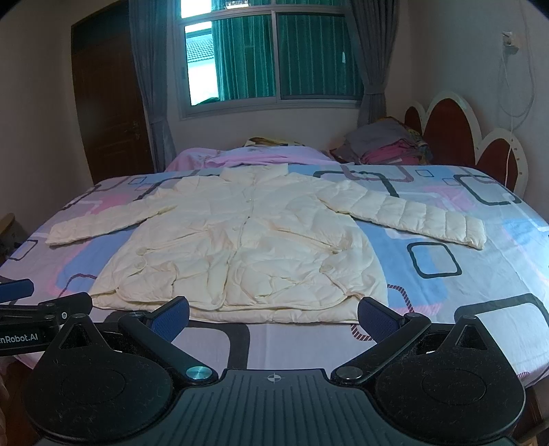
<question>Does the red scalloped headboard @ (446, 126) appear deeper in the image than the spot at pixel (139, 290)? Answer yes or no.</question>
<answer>yes</answer>
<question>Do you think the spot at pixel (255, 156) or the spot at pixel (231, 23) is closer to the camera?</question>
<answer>the spot at pixel (255, 156)</answer>
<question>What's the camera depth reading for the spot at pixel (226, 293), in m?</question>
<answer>approximately 0.39 m</answer>
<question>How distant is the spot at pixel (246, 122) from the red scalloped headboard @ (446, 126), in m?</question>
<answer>approximately 1.59 m</answer>
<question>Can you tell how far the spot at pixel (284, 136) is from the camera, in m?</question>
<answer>approximately 2.08 m</answer>
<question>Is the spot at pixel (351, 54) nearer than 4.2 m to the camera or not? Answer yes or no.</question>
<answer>yes</answer>
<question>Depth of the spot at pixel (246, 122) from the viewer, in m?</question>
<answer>approximately 2.03 m</answer>
